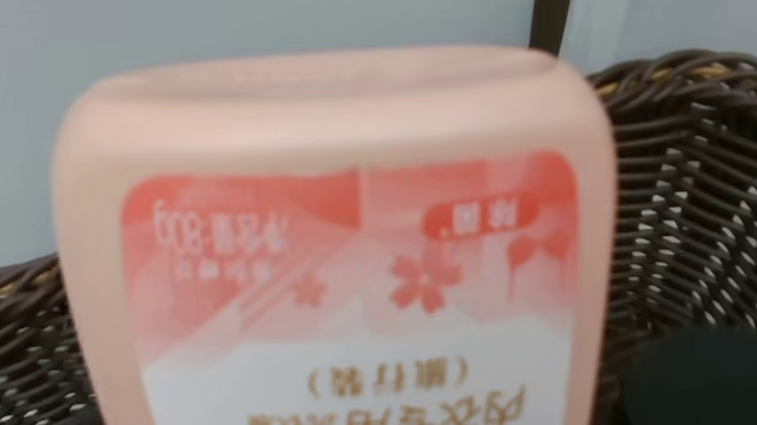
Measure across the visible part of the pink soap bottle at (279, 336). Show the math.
Real size: about 5.1 cm
Edge pixels: (80, 336), (600, 336)
Size in the image = 600 - 80 = 520 px
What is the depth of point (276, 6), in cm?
29.7
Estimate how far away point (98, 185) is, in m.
0.071
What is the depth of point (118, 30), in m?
0.287
